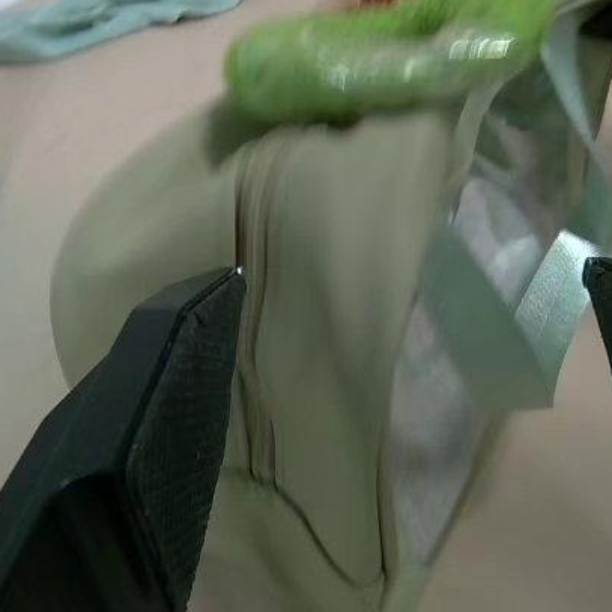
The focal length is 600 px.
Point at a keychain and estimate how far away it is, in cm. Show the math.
Pixel: (385, 36)
Edge pixels: (230, 97), (555, 2)
Size in pixels = √((555 − 230)² + (97 − 2)²) = 339 px
Actual size ≈ 8.1 cm
Depth = focal length × actual size / size in pixels = 600 × 8.1 / 339 = 14.3 cm
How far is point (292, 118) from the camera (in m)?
0.130
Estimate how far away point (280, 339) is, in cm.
12.0
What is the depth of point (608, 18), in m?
0.252
